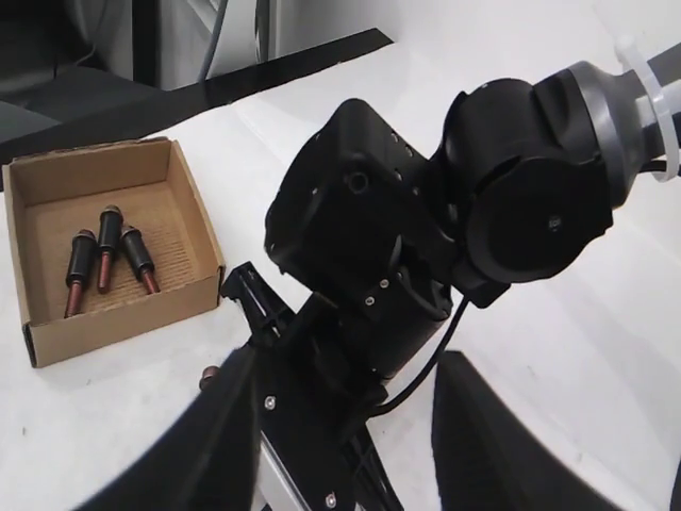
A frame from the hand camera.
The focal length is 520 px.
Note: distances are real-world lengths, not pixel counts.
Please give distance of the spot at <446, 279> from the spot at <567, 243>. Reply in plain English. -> Just about 53mm.
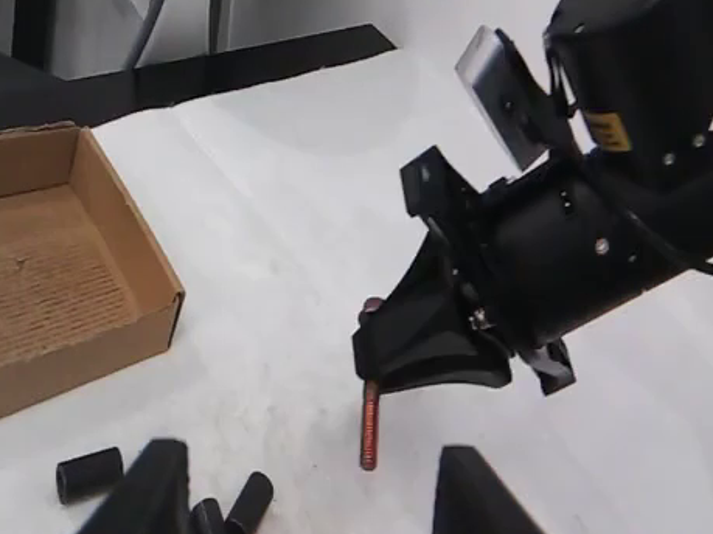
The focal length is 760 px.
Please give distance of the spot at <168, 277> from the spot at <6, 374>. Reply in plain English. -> Just about 94mm.
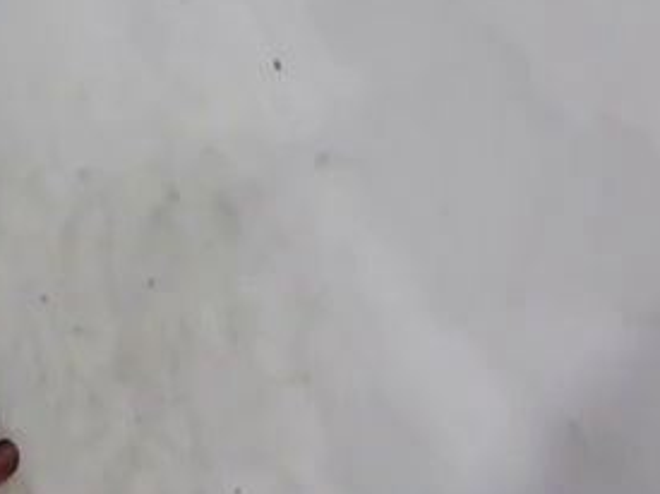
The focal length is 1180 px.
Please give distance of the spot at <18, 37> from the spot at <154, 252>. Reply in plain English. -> Just about 86mm.
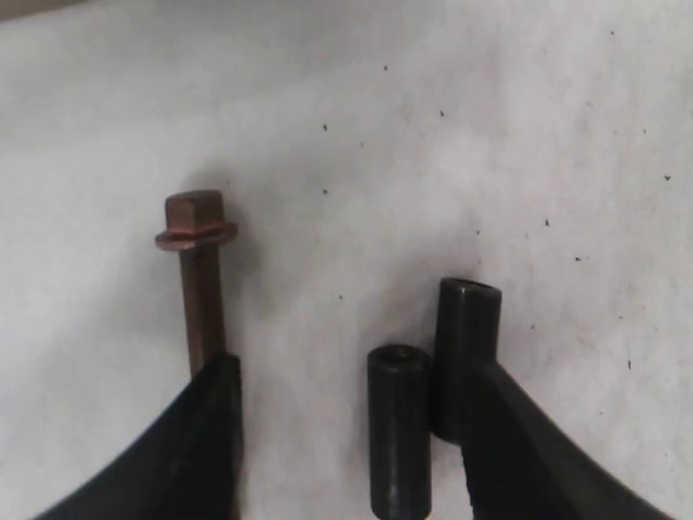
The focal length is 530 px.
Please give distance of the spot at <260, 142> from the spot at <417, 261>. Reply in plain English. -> Just about 51mm.
